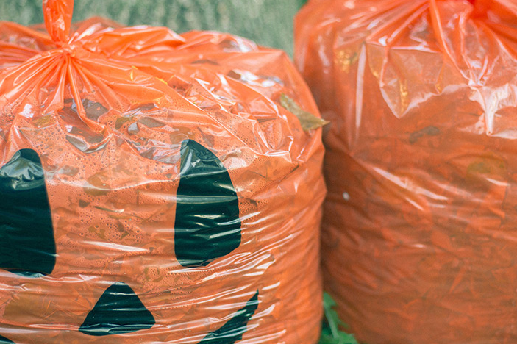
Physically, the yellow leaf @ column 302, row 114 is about 7cm in length.
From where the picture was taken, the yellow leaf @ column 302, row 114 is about 101cm away.
